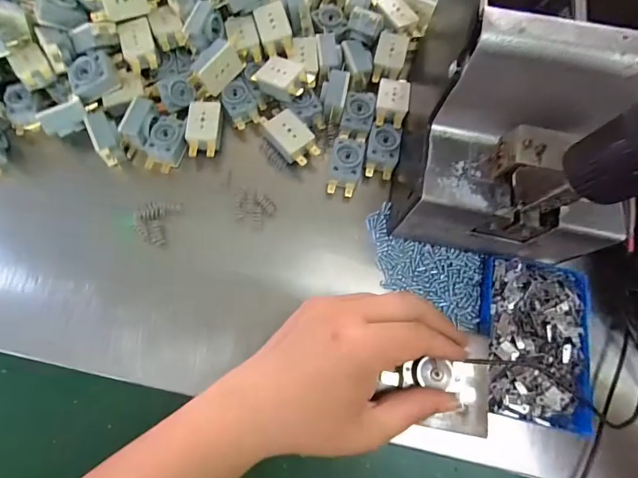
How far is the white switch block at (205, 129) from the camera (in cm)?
31.2
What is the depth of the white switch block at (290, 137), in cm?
31.0
